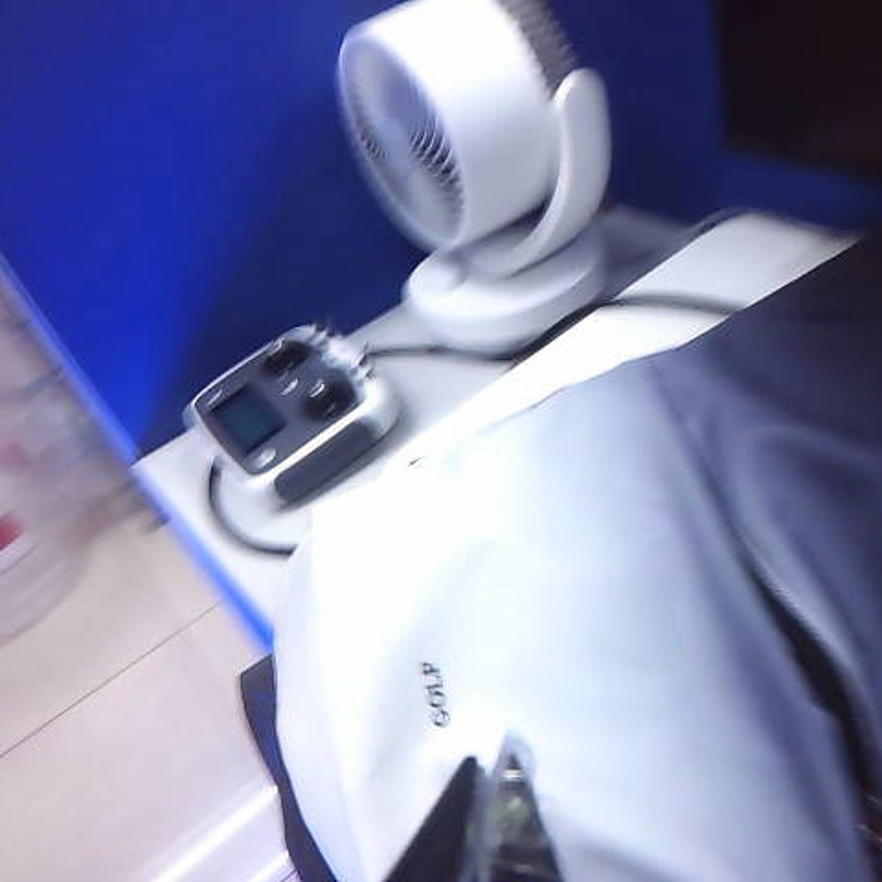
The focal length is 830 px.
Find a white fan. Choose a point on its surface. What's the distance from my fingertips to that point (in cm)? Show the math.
Where the fingertips would meet: at (487, 763), depth ≈ 9.6 cm
White fan: at (474, 118), depth ≈ 69.8 cm
Forward = object depth - fingertip depth = 69.8 - 9.6 = 60.2 cm
Right of the fingertips ≈ -6.6 cm
Down from the fingertips ≈ -30.4 cm
Distance = √(forward² + right² + down²) = √(60.2² + (-6.6)² + (-30.4)²) = 67.8 cm
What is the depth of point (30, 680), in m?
1.734
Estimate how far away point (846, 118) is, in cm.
55.6
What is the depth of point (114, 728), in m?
1.597
